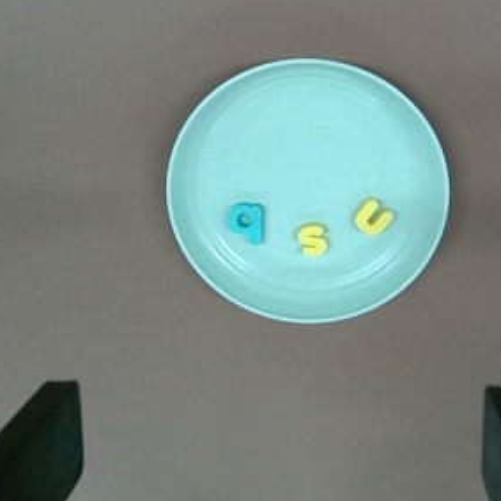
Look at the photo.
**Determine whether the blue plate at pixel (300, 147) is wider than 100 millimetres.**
Yes

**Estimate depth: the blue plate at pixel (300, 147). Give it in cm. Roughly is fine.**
50

